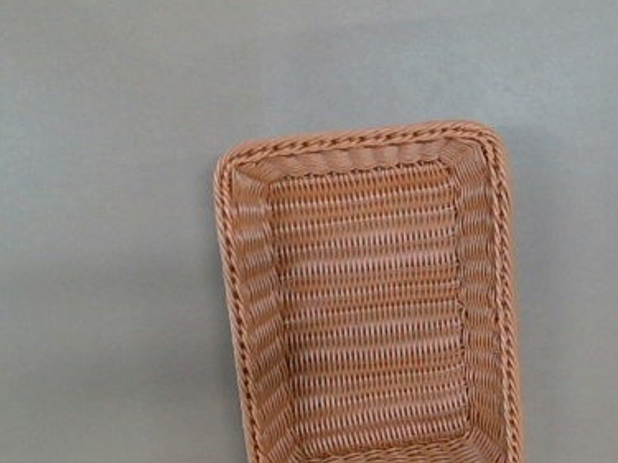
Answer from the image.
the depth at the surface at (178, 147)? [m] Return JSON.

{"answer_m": 0.608}

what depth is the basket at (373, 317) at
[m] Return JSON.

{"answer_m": 0.604}

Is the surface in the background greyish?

Yes, it is grey.

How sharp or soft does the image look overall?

Slightly soft and low-resolution

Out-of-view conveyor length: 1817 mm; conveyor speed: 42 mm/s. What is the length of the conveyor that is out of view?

1817 mm

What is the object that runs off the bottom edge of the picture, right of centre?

It is an empty rectangular woven basket.

